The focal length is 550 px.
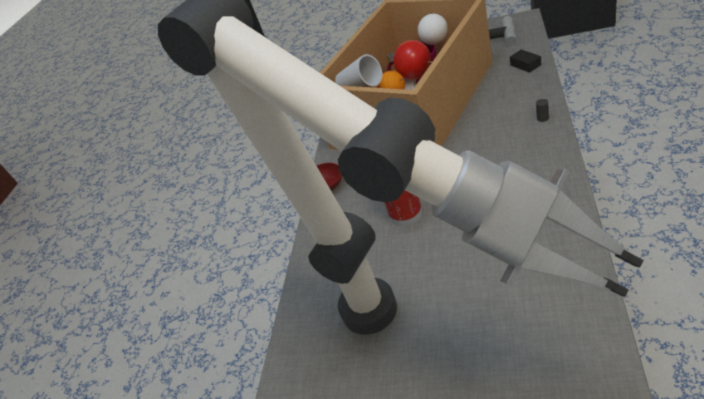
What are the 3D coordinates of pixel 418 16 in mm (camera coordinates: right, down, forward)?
(164, -448, 1356)

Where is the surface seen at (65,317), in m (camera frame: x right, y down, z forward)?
(-1.183, 0.484, 2.283)

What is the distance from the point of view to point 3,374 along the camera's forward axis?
214.3 centimetres

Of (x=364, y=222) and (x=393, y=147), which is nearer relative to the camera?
(x=393, y=147)

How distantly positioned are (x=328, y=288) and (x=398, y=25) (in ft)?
2.459

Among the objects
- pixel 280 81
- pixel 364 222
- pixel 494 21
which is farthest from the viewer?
pixel 494 21

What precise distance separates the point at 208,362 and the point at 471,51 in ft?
4.436

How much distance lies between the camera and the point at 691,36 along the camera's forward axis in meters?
2.479

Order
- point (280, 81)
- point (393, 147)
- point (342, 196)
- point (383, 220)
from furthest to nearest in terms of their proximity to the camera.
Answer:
point (342, 196)
point (383, 220)
point (280, 81)
point (393, 147)

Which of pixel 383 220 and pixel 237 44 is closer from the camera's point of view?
pixel 237 44

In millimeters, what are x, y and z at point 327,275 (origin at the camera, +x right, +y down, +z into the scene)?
(-36, 112, 817)

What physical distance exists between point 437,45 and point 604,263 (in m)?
0.739

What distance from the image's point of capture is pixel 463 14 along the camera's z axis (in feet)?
4.246

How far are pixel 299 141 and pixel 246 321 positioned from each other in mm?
1427

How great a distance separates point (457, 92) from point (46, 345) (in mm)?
1926

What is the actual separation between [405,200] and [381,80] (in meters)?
0.308

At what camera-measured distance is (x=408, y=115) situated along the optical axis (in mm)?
538

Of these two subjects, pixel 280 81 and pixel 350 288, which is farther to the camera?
pixel 350 288

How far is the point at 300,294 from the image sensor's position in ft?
3.253

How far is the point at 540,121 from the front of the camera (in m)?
1.150

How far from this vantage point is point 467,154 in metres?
0.544

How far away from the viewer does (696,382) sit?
4.696ft

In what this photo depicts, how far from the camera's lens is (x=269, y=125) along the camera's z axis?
66.5 centimetres
